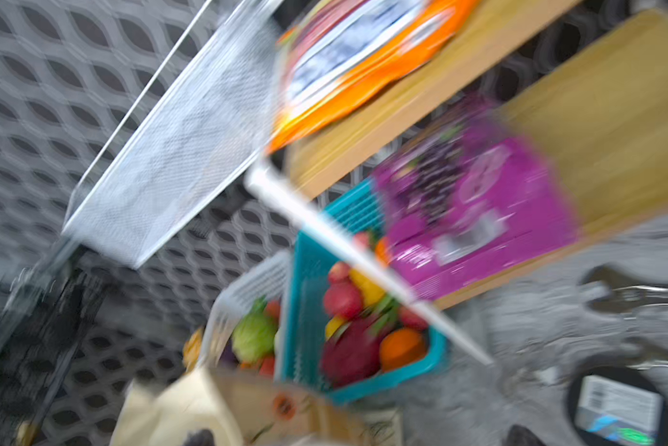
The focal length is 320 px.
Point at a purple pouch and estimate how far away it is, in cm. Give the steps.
Pixel: (476, 212)
Edges: (385, 225), (543, 160)
Apparent span = sqrt((543 - 385)^2 + (225 - 160)^2) = 171 px
Real span ≈ 13.3 cm
Depth = focal length * real span / apparent span = 320 * 13.3 / 171 = 24.9 cm
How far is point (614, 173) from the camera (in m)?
0.252
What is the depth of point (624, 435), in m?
0.286
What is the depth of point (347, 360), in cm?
44.9
